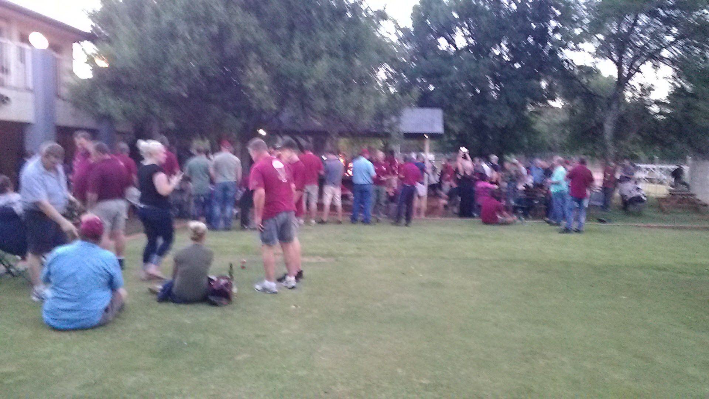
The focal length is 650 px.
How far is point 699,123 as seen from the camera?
20781 millimetres

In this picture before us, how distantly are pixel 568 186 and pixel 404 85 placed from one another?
440 inches

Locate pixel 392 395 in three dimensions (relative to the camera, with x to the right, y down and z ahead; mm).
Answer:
(284, 1457, 4789)

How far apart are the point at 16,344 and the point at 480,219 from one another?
505 inches

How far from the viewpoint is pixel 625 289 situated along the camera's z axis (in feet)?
28.4

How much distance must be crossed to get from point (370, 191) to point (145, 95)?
6.02 meters

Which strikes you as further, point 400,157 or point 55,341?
point 400,157

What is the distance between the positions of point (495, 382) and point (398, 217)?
390 inches

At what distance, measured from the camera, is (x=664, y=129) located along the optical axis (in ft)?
73.8

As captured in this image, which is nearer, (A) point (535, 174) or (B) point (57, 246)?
(B) point (57, 246)

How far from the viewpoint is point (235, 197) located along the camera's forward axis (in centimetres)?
1350

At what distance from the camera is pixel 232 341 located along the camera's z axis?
5.88 metres

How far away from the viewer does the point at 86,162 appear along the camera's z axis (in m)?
8.48

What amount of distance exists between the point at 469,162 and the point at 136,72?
345 inches

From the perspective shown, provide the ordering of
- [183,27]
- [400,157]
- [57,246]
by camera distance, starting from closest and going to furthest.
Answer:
[57,246], [183,27], [400,157]

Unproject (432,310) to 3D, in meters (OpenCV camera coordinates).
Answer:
(0.87, 1.24, 7.18)

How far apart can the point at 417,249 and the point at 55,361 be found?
715 cm

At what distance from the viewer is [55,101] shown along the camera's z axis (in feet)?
54.5

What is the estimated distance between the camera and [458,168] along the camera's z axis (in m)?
17.2

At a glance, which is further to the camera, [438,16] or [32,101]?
[438,16]

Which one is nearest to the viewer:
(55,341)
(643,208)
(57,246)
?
(55,341)

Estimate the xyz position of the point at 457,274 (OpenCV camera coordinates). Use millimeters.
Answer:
(1469, 1074, 9219)

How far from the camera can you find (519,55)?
24.6 metres
